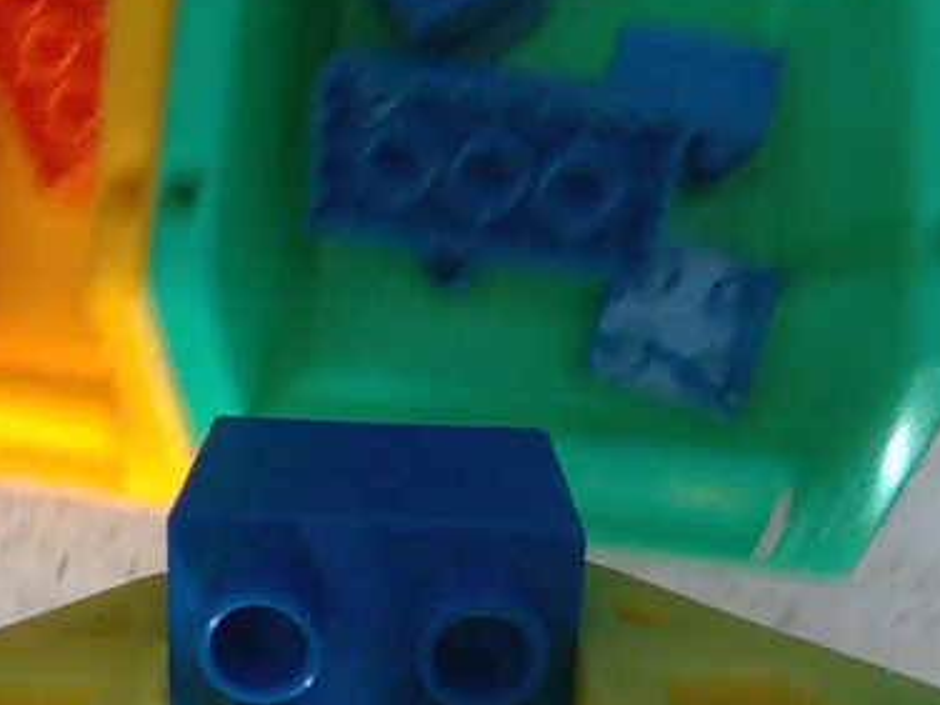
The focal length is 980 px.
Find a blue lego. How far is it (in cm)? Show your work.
Position in the image: (376, 583)
Edge pixels: (171, 632), (576, 632)
Apparent size = 576 - 171 = 405 px
True size ≈ 3.1 cm
Distance = focal length * true size / apparent size = 980 * 3.1 / 405 = 7.5 cm
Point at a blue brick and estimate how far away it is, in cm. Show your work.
Position in the image: (681, 336)
Edge pixels: (608, 300), (761, 347)
Apparent size = sqrt((761 - 608)^2 + (347 - 300)^2) = 160 px
True size ≈ 3.1 cm
Distance = focal length * true size / apparent size = 980 * 3.1 / 160 = 19.0 cm
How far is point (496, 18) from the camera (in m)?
0.199
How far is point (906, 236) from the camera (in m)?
0.139
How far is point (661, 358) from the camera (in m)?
0.194
